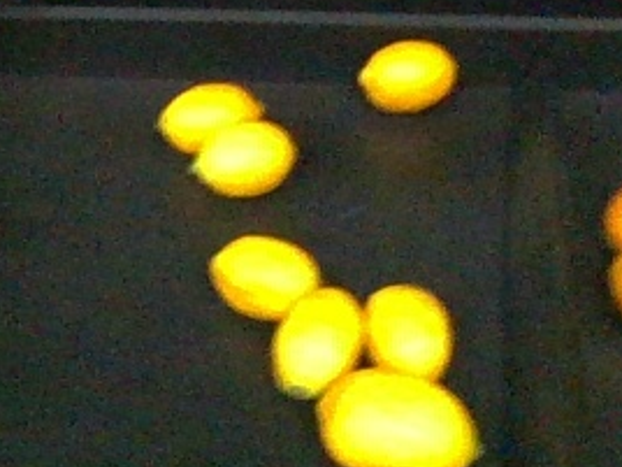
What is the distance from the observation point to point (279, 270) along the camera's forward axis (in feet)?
2.24

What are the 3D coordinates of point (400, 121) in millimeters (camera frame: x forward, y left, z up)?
(927, -87, 111)

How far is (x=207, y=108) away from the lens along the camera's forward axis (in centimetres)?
83.8

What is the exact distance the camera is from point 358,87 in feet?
3.17

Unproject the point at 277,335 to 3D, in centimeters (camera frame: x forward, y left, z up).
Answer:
(70.0, 2.6, -7.5)

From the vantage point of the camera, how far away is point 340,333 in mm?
636

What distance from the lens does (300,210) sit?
0.81 metres

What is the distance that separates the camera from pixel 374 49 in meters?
0.94

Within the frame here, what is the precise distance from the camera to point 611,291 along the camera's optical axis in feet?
2.31

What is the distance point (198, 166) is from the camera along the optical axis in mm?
807

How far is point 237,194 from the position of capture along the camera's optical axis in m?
0.80
